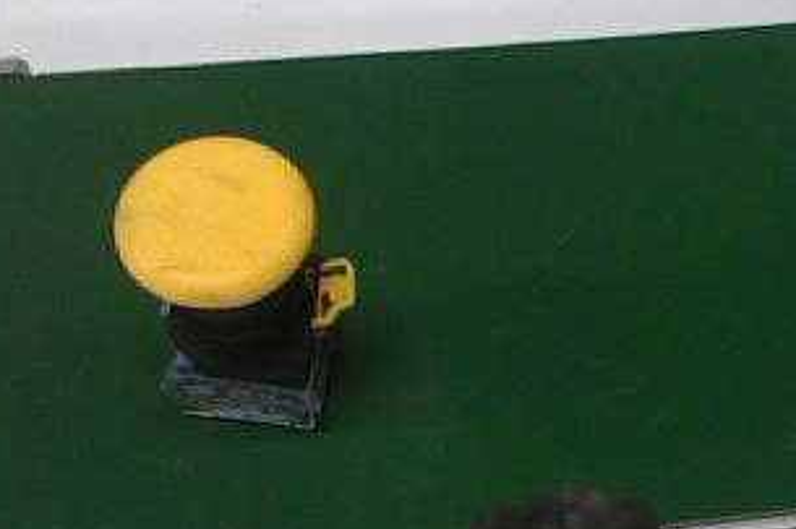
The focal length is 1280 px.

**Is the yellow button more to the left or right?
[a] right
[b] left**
b

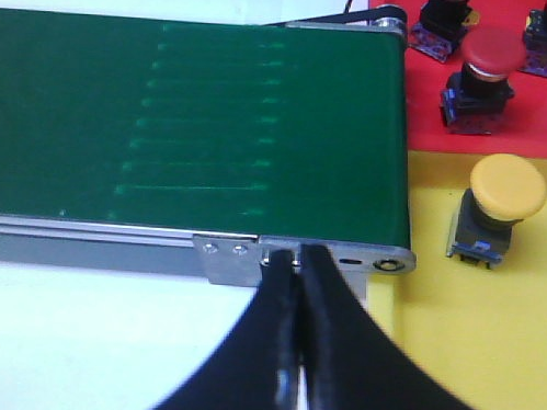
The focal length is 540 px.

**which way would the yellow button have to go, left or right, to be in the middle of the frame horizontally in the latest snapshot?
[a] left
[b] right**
a

